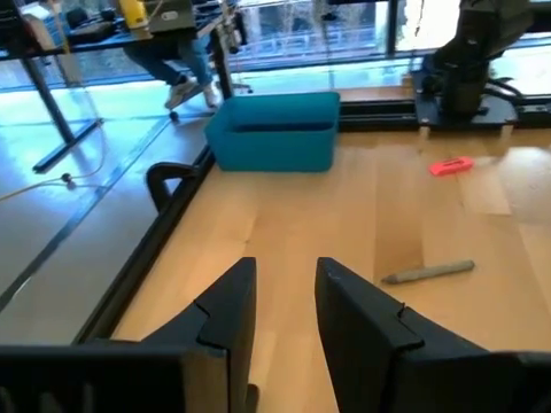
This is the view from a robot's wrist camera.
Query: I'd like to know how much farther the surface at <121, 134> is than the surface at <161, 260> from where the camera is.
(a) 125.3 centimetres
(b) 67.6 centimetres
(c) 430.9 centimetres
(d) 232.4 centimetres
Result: (d) 232.4 centimetres
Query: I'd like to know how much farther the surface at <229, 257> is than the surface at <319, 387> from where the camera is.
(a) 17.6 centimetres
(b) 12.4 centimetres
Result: (b) 12.4 centimetres
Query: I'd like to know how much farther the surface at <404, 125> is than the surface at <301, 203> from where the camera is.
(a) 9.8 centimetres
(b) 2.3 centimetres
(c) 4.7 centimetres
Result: (a) 9.8 centimetres
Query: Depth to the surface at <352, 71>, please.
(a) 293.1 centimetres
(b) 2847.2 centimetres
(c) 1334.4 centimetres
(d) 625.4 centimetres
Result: (a) 293.1 centimetres
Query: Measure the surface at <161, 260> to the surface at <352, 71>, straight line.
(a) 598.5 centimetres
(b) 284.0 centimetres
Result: (b) 284.0 centimetres
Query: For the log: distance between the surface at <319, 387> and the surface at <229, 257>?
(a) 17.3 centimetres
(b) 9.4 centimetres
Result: (a) 17.3 centimetres
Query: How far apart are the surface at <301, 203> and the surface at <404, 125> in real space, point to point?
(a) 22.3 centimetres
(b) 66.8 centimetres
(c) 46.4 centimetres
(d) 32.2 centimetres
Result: (a) 22.3 centimetres
